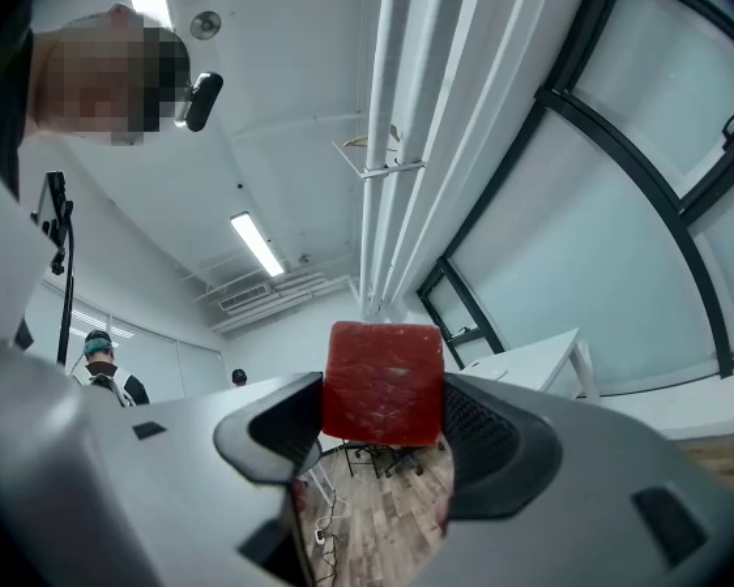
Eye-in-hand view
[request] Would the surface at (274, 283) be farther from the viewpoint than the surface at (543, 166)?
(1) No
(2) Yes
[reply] 2
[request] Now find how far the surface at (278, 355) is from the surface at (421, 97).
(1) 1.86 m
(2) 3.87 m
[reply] 2
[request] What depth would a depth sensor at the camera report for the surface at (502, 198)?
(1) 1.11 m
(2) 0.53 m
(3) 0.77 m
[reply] 1
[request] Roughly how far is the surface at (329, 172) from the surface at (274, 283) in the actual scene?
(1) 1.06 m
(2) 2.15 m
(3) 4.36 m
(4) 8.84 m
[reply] 2
